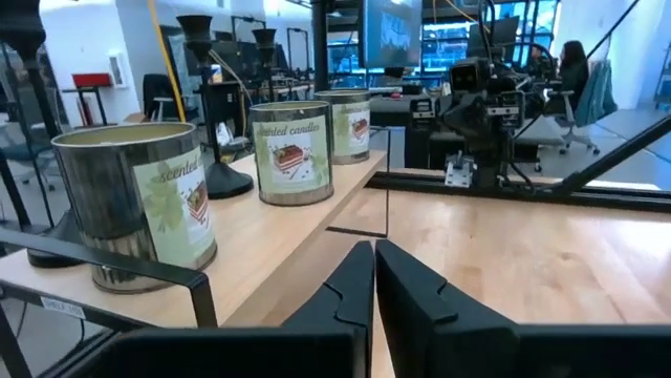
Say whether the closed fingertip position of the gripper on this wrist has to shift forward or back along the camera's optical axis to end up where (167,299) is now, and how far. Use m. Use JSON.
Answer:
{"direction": "forward", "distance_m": 0.080}

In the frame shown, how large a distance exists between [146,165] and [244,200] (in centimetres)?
16.0

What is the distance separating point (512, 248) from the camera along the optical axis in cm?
51.0

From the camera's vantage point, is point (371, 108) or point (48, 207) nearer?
point (371, 108)

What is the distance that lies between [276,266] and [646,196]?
29.13 inches

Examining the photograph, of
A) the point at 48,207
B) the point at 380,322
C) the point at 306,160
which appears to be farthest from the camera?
the point at 48,207

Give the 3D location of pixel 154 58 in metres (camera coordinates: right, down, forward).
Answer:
(-2.992, -2.192, 5.479)

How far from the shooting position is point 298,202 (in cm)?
31.4

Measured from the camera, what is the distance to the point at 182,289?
19.8 cm

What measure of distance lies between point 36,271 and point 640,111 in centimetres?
590.3

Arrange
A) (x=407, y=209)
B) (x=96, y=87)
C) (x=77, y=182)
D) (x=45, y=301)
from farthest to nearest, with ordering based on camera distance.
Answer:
1. (x=96, y=87)
2. (x=407, y=209)
3. (x=45, y=301)
4. (x=77, y=182)

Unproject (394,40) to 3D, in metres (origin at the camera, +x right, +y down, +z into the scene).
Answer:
(0.198, -0.536, 1.190)

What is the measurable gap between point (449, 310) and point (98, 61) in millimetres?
6871

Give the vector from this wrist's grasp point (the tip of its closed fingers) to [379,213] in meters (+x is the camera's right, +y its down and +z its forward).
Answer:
(0.068, 0.020, 0.543)

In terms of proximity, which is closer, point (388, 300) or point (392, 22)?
point (388, 300)

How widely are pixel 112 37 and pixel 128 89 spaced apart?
31.41 inches

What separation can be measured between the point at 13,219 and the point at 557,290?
3.226 meters

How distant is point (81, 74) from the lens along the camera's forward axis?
5.386 meters

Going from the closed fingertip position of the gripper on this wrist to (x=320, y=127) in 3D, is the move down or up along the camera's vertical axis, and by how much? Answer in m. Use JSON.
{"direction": "up", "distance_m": 0.078}

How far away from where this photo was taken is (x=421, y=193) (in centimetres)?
73.8

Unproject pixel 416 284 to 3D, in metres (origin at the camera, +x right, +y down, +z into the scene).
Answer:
(0.017, 0.020, 0.074)

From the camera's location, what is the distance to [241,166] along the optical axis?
1.430ft

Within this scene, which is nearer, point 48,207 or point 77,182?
point 77,182

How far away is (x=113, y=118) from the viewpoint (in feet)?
18.865

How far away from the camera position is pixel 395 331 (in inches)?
3.28

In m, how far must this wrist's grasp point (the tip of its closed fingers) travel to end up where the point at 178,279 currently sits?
0.092

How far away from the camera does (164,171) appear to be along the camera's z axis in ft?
0.607
